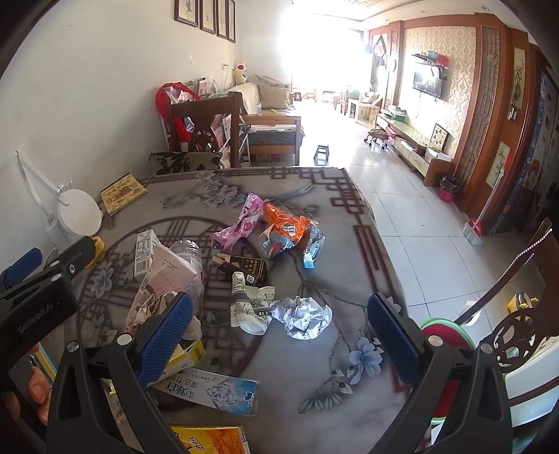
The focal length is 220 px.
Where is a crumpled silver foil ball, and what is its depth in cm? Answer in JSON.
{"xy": [302, 316], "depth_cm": 25.0}
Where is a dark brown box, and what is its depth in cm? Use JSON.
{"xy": [245, 267], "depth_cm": 33.7}
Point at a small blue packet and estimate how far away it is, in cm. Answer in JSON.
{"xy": [313, 250], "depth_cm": 36.0}
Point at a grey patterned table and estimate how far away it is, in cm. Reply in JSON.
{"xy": [314, 377], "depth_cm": 23.4}
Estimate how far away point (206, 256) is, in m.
0.383
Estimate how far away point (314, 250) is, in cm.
36.3
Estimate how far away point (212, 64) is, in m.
1.512
